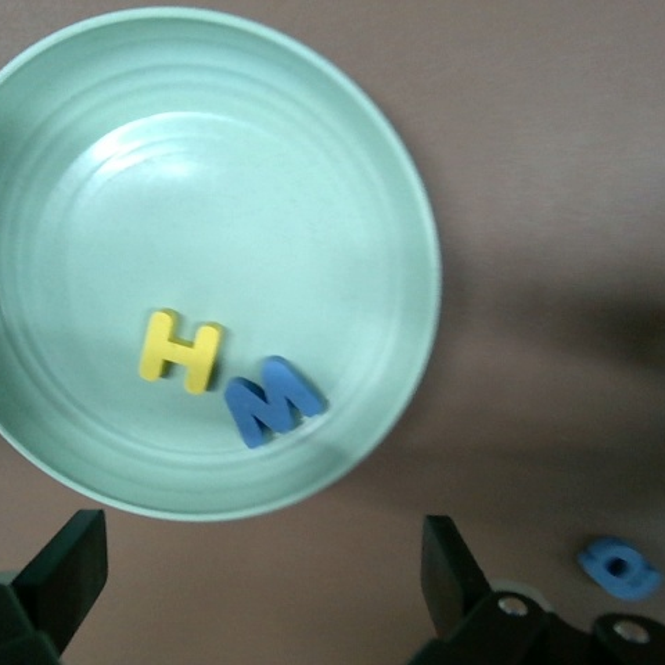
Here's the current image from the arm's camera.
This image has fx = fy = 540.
The gripper should point straight at the mint green plate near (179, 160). How far must it move in each in-plane direction?
=> The offset is 38 mm left and 129 mm up.
which direction should the robot hand go, and how much, to face the yellow letter straight on
=> Move 47 mm left and 53 mm up.
How much approach distance remains between the fingertips and the mint green plate?
=> It's 63 mm.
